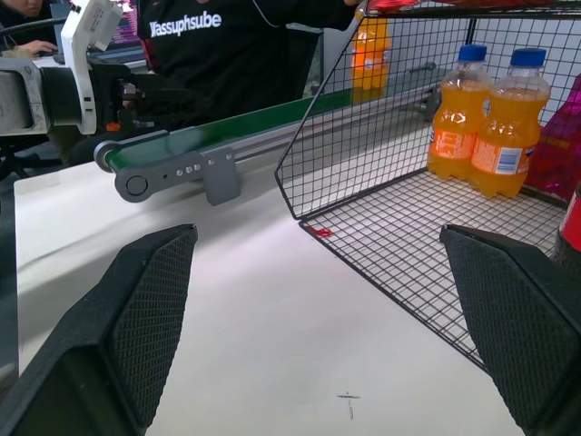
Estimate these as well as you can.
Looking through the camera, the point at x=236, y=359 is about 25.7 centimeters away.
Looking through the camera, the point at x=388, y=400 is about 22.4 centimeters away.
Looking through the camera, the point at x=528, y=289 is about 6.6 centimeters away.
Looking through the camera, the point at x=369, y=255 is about 34.4 centimeters away.
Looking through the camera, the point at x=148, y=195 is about 38.0 centimeters away.
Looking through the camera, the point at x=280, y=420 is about 21.7 centimeters away.
